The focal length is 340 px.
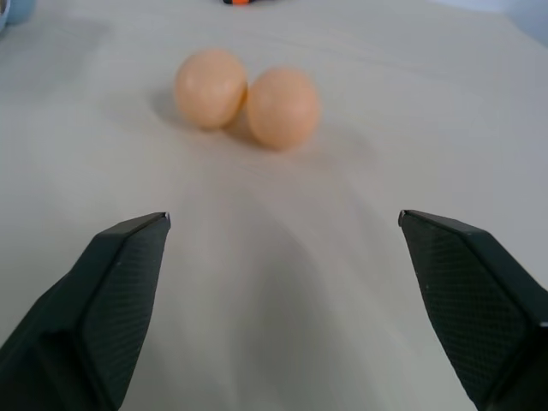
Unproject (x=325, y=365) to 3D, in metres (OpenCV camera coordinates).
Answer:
(0.019, 0.054, 0.112)

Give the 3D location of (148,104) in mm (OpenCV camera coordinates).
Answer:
(-73, -61, 202)

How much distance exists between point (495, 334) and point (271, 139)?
5.31 inches

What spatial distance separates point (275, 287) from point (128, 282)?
71 mm

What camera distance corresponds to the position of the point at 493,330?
6.3cm

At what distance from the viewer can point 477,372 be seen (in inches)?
2.64

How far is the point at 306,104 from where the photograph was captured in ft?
0.553

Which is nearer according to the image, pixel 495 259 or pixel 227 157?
pixel 495 259

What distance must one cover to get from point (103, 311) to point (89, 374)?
0.011 m

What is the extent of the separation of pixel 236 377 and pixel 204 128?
0.135 metres

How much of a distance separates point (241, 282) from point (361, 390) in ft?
0.184

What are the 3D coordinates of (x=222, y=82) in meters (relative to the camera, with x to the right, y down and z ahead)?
(-0.024, -0.063, 0.171)

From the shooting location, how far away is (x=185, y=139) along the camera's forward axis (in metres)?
0.188

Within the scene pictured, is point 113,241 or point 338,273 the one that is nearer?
point 113,241

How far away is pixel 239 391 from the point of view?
104 mm

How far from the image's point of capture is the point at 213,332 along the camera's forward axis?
11.7 centimetres

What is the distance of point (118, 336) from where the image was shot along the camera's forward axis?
2.62 inches

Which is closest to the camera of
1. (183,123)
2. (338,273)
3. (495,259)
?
(495,259)

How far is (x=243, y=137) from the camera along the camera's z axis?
198 mm

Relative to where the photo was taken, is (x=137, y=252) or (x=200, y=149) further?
(x=200, y=149)

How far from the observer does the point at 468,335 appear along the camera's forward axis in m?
0.070

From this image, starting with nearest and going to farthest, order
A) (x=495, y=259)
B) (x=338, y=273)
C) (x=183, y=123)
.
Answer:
(x=495, y=259) → (x=338, y=273) → (x=183, y=123)
